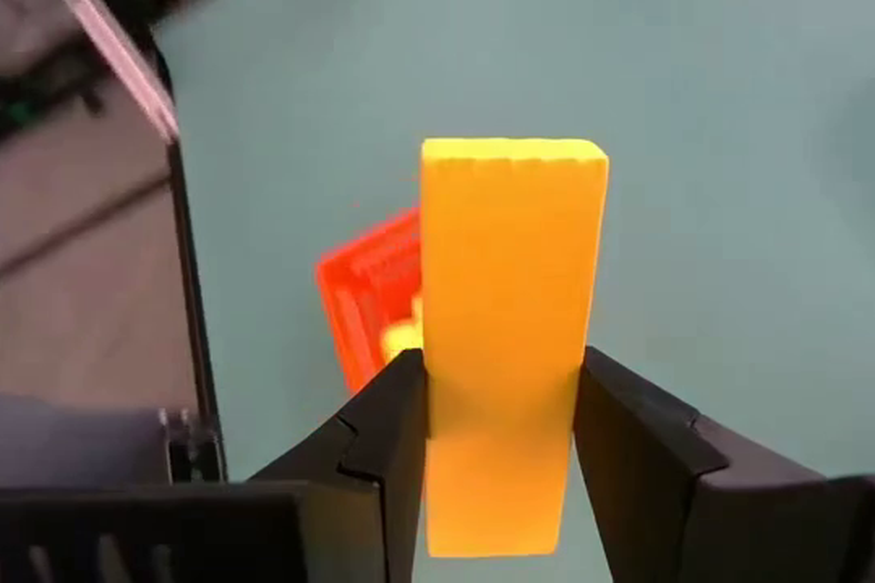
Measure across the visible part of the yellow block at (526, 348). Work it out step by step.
Actual span ≈ 2.9 cm
Edges: (425, 348), (584, 348)
Span in the image = 584 - 425 = 159 px
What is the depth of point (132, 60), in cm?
48.8
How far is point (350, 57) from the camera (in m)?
0.450
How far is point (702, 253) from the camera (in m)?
0.319
